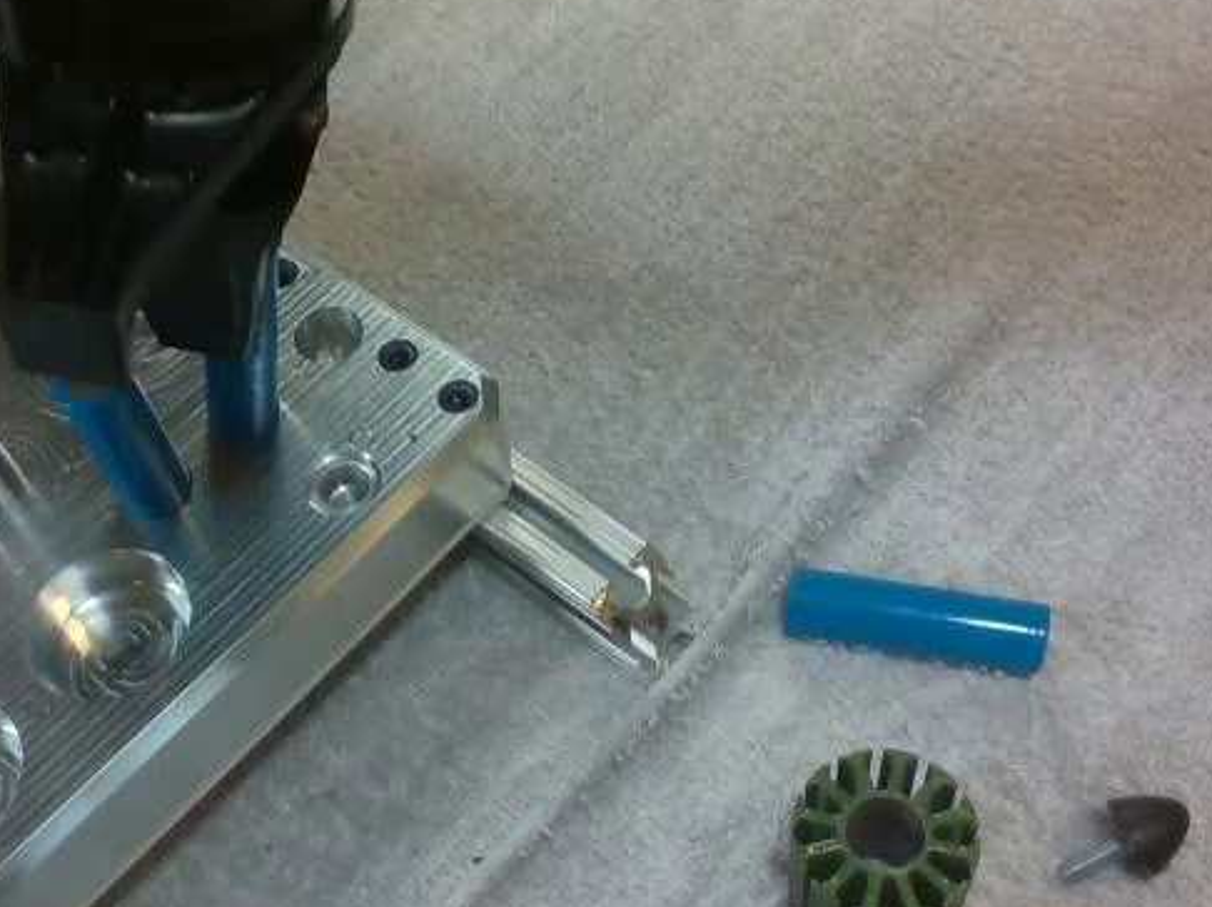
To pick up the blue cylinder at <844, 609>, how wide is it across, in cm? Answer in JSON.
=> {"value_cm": 1.7}
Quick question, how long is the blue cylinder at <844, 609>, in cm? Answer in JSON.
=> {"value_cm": 6.5}
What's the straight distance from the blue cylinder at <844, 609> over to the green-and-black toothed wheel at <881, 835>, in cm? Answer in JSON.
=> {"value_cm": 7.1}
